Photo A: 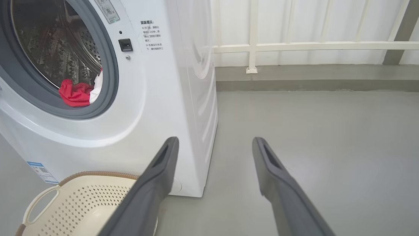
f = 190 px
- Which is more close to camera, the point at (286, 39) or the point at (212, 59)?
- The point at (212, 59)
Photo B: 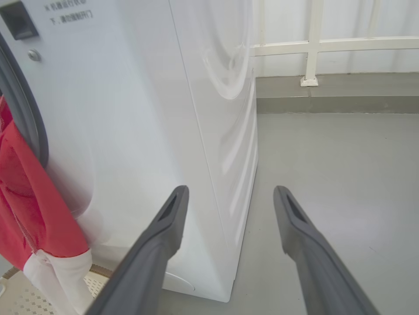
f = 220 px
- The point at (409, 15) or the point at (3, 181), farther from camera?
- The point at (409, 15)
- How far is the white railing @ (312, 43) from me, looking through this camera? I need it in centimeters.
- Approx. 94.4 centimetres
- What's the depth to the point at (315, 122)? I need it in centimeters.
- Approx. 89.9 centimetres
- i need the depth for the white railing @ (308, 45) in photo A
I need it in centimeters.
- Approx. 122.4 centimetres
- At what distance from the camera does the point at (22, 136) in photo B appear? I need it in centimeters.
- Approx. 24.6 centimetres
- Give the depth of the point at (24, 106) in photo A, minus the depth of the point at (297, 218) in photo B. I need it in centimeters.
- 41.8 centimetres
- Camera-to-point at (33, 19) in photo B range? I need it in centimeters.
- Approx. 15.5 centimetres
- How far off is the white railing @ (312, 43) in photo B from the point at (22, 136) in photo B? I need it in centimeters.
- Approx. 107.3 centimetres
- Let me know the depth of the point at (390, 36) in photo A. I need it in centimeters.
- Approx. 110.5 centimetres
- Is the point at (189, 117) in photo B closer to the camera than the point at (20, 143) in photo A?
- Yep
